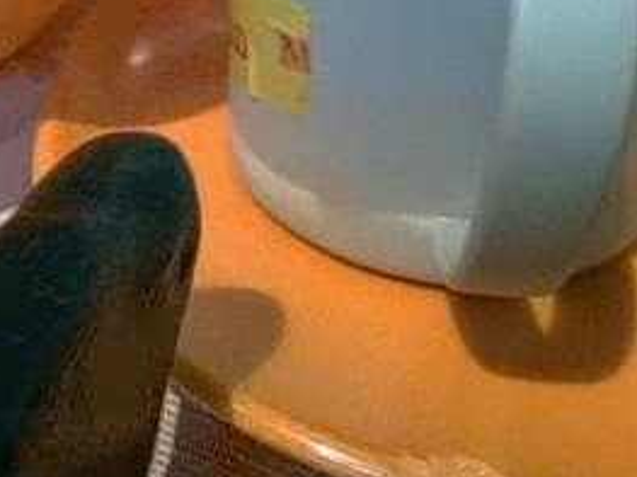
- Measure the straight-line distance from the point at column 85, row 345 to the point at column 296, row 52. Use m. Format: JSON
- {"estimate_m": 0.069}
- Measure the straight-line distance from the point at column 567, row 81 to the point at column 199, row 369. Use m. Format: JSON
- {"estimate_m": 0.053}
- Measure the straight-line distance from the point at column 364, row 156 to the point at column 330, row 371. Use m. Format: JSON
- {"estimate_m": 0.029}
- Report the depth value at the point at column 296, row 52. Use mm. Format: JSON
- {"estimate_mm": 130}
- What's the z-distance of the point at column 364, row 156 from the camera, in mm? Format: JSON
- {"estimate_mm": 132}
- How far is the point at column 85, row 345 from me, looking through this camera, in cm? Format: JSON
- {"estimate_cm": 7.1}
